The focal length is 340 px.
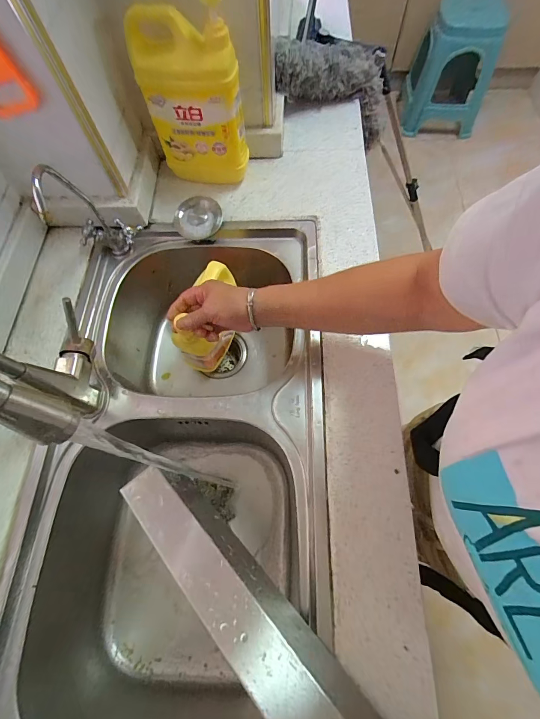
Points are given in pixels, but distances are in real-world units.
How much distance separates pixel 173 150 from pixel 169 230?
135mm

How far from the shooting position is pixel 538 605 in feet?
0.63

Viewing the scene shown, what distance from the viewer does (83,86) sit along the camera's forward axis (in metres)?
0.51

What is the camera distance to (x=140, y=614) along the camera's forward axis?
571mm

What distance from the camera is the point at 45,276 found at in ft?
1.88

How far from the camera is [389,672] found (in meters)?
0.36

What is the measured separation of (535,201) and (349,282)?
194mm

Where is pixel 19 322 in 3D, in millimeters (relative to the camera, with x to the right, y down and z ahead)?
(-411, -62, 555)

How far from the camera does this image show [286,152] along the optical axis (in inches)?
25.87

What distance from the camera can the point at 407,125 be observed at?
2.18 metres

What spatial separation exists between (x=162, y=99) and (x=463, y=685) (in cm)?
166.4

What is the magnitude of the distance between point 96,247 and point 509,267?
2.006ft

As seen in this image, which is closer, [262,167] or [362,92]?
[262,167]

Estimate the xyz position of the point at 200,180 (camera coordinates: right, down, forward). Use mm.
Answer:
(-132, -342, 631)

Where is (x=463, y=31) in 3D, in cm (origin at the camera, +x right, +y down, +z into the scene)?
(107.4, -183.0, 179.5)

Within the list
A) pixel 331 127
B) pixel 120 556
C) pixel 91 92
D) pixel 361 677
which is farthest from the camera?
pixel 331 127

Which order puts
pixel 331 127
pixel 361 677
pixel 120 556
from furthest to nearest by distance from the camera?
1. pixel 331 127
2. pixel 120 556
3. pixel 361 677

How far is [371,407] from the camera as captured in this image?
1.501 feet

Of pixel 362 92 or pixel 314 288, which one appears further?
pixel 362 92

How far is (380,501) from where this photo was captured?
41.7 cm

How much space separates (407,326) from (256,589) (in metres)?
0.34

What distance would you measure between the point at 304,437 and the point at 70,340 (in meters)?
0.35

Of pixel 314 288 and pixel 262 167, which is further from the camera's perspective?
pixel 262 167
